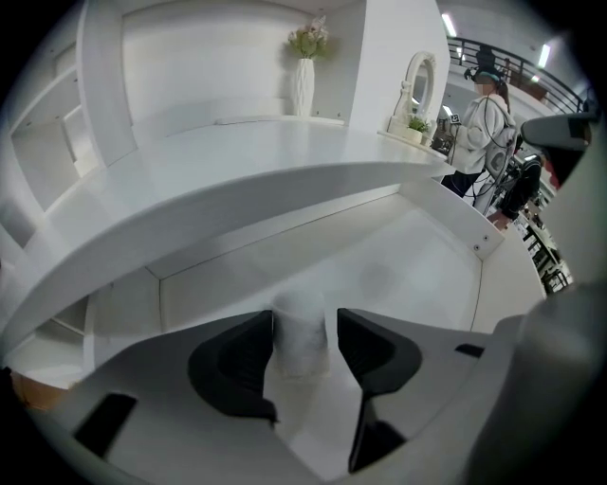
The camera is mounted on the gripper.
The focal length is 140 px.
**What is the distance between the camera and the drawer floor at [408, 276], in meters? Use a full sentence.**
The range from the camera to the drawer floor at [408, 276] is 0.171 meters.

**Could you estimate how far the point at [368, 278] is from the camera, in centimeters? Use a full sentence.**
The point at [368, 278] is at a depth of 16.5 centimeters.

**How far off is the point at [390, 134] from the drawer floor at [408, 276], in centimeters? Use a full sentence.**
The point at [390, 134] lies at a distance from the drawer floor at [408, 276] of about 108.6 centimeters.

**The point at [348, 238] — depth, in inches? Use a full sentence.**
Relative to the camera, the point at [348, 238] sits at a depth of 8.3 inches.

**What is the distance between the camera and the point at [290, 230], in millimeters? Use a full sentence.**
The depth of the point at [290, 230] is 209 millimeters.

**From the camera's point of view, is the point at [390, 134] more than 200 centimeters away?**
No.

